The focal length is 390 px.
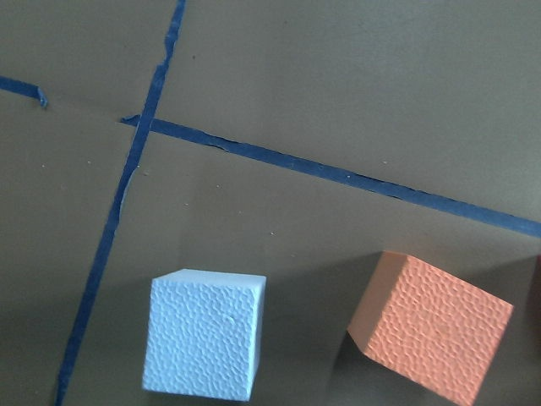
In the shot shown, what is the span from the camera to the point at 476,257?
267 mm

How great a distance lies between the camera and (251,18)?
29.3 centimetres

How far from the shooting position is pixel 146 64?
0.969 ft

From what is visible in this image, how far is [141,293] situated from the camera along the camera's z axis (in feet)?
0.919

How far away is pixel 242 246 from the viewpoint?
0.914 ft

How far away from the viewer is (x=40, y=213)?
291 mm

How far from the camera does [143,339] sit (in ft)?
0.909

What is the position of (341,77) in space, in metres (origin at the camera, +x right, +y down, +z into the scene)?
(0.051, -0.091, 0.285)

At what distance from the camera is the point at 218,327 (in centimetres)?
21.4

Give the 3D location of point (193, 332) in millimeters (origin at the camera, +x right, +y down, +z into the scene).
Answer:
(-43, 72, 215)

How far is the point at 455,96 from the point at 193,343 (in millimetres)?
240

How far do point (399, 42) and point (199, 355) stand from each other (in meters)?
0.250

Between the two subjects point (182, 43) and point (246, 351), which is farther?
point (182, 43)

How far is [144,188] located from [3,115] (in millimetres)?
127

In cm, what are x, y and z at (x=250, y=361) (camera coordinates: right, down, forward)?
(-1.1, 8.7, 21.4)

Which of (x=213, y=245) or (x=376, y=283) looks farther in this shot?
(x=213, y=245)

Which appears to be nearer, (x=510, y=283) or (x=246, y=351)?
(x=246, y=351)

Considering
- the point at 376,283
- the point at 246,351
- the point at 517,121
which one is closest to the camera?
the point at 246,351

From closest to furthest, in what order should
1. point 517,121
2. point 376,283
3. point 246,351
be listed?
point 246,351 → point 376,283 → point 517,121

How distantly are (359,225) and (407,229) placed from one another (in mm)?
33

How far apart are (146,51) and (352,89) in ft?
0.515

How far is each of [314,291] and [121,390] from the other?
15.3cm

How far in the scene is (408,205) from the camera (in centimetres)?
27.3
